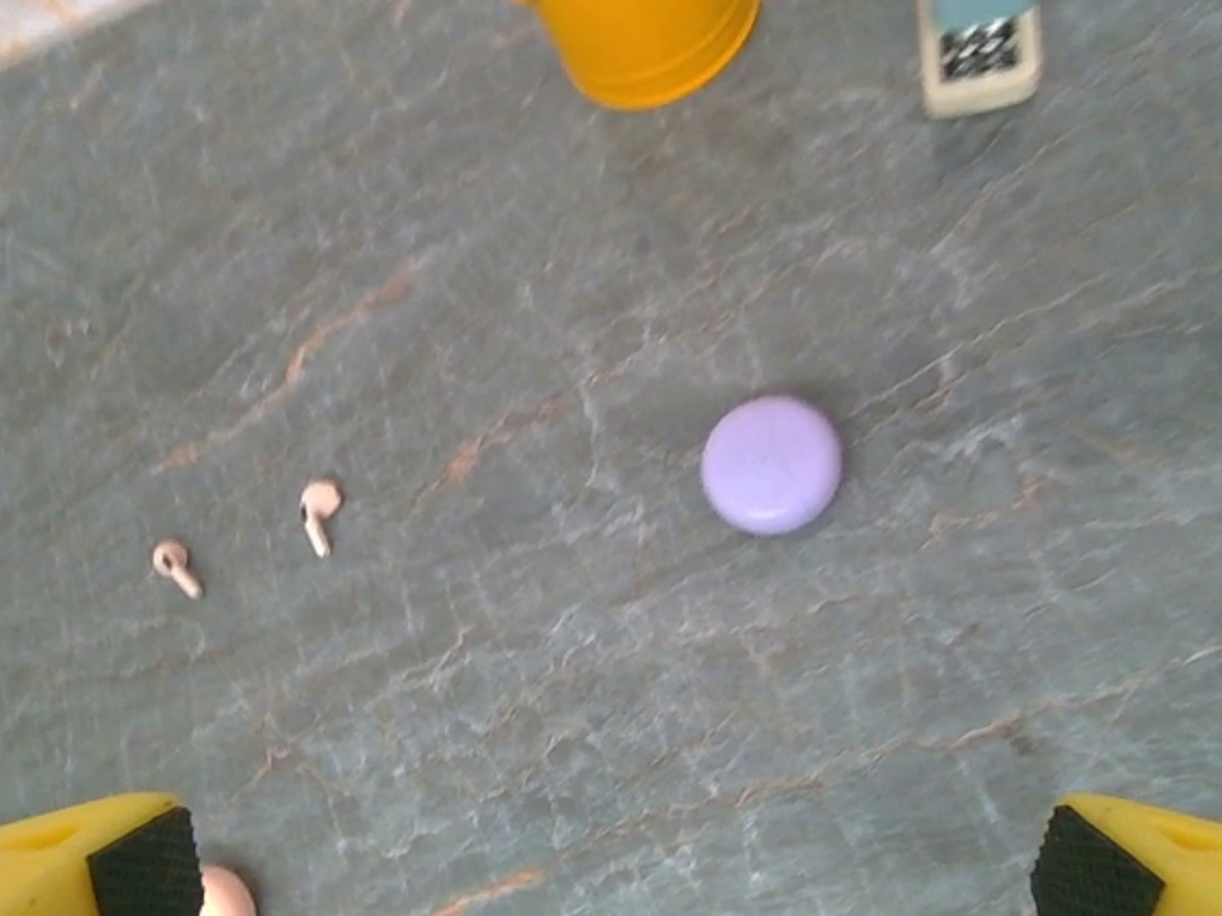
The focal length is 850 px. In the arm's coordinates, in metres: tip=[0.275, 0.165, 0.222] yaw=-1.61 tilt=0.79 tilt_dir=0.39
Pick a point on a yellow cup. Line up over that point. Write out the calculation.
Yellow cup: pixel (630, 53)
Where the gripper would land: (858, 760)
Offset right in the image ≈ -0.065 m
Offset up in the image ≈ 0.277 m
Image right, in the arm's axes = (cos(yaw), sin(yaw)) = (cos(-1.61), sin(-1.61)) = (-0.039, -0.999)
Image up, in the arm's axes = (-sin(yaw), cos(yaw)) = (0.999, -0.039)
Move = offset right * image right + offset up * image up = -0.065 * (-0.039, -0.999) + 0.277 * (0.999, -0.039) = (0.279, 0.054) m
Target = tip + move = (0.275, 0.165) + (0.279, 0.054) = (0.554, 0.219) m
Distance to move = sqrt(0.279^2 + 0.054^2) = 0.284 m
Lined up before the move (within 0.02 m)? 0.284 >= 0.02, so no
